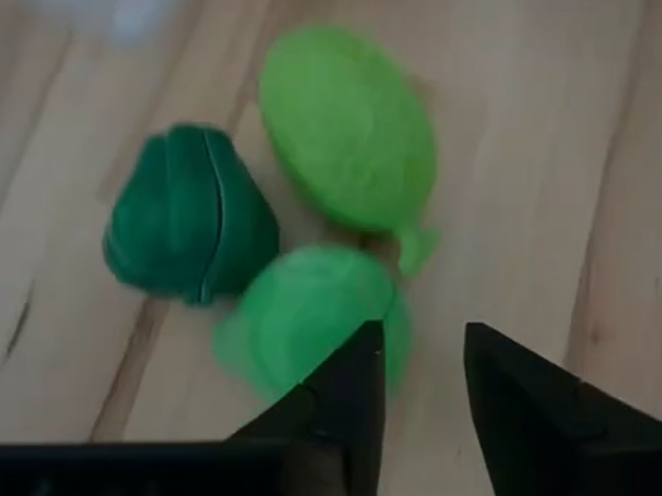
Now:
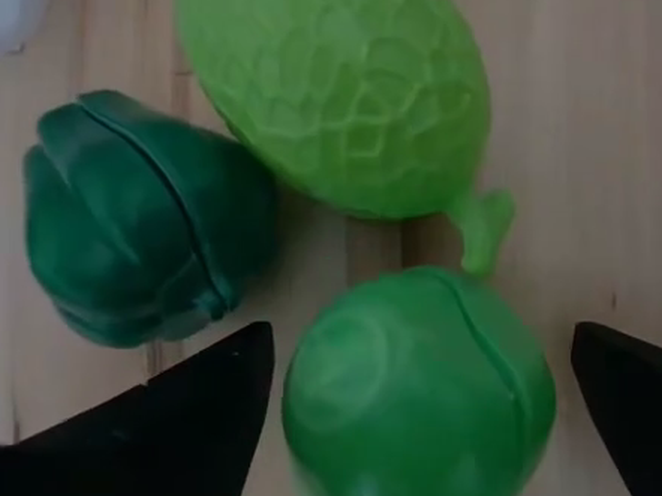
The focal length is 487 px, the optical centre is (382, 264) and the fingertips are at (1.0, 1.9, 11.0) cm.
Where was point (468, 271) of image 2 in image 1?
[400, 269]
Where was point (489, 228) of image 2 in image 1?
[419, 244]
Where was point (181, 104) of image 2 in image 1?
[235, 117]
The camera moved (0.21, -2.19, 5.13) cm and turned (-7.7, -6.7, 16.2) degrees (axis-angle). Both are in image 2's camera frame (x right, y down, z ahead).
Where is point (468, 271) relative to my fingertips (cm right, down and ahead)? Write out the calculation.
Match in image 1: (400, 269)
Lens distortion: small
Corrected for the turn = (400, 269) rotated by (7.7, 6.7, -16.2) degrees = (449, 190)
Parallax in y = 190 − 271 = -81 px
Pixels from centre = 190 − 264 = -74 px
Depth = (focal length × move down − pixels from centre × move ahead) / parallax = (487 × (-2.19) − (-74) × 5.13) / (-81) = (-1066.53 − (-379.62)) / (-81) = -686.91 / (-81) = 8.5 cm
Right of the camera = (x − centre x) × depth / focal length = (468 − 382) × 8.5 / 487 = 1.5 cm
Down from the camera = (y − centre y) × depth / focal length = (271 − 264) × 8.5 / 487 = 0.1 cm
Offset = (right, down, depth) − fingertips = (1.5, 0.1, 8.5) − (1.0, 1.9, 11.0) = (0.5, -1.8, -2.5) cm
Is that point where the fingertips would close? no
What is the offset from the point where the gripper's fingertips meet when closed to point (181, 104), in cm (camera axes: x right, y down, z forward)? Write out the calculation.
Match in image 1: (235, 117)
Lens distortion: small
Corrected for the turn = (235, 117) rotated by (7.7, 6.7, -16.2) degrees = (245, 90)
Parallax in x = 245 − 181 = 64 px
Pixels from centre = 245 − 382 = -137 px
Depth = (focal length × move right − pixels from centre × move ahead) / parallax = (487 × 0.21 − (-137) × 5.13) / 64 = (102.27 − (-702.81)) / 64 = 805.08 / 64 = 12.6 cm
Right of the camera = (x − centre x) × depth / focal length = (181 − 382) × 12.6 / 487 = -5.2 cm
Down from the camera = (y − centre y) × depth / focal length = (104 − 264) × 12.6 / 487 = -4.1 cm
Offset = (right, down, depth) − fingertips = (-5.2, -4.1, 12.6) − (1.0, 1.9, 11.0) = (-6.2, -6.0, 1.6) cm
Is that point where the fingertips would close? no
